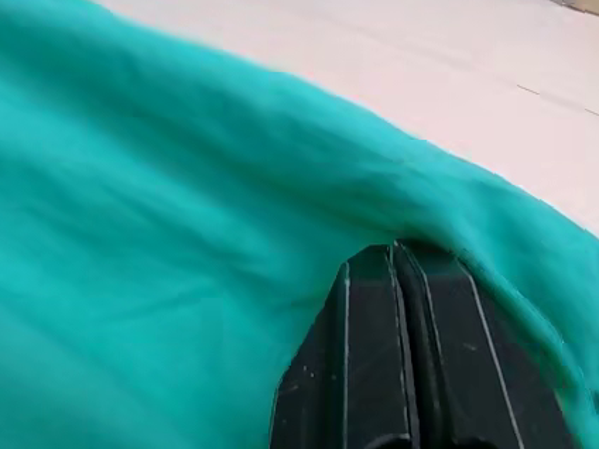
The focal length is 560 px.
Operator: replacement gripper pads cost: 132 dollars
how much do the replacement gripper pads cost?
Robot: they cost 132 dollars.
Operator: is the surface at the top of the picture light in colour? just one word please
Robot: yes
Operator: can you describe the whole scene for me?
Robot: a black gripper reaches in from the bottom of the view, with its tips against a piece of teal fabric. the fabric has soft folds and fills most of the view. behind it is a pale, pinkish-white surface with a few thin dark lines on the right.
Operator: What is the depth value of the teal cloth at (191, 315)? (in cm) Answer in JSON.
Robot: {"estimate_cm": 10.3}
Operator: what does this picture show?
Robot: it shows a black gripper touching a teal piece of fabric that lies over a pale surface.
